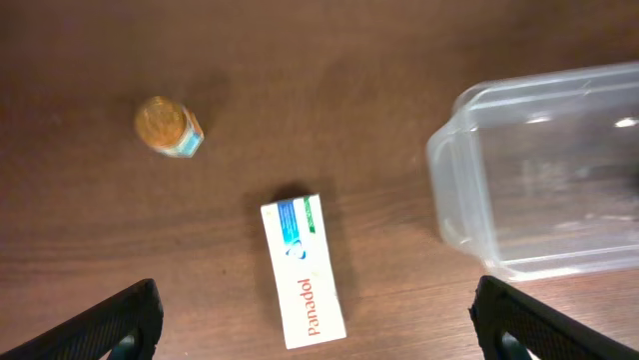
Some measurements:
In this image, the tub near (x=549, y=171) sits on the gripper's right.
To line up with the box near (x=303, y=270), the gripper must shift left.
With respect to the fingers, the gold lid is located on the left.
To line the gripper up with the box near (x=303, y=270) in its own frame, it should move 0.6 inches to the left and 4.4 inches down.
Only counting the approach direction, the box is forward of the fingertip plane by 5.4 inches.
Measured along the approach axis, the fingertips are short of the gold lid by 7.0 inches.
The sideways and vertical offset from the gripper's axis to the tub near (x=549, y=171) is 8.8 inches to the right and 2.3 inches down.
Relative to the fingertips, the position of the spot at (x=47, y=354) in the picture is lower.
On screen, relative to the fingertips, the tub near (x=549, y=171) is higher.
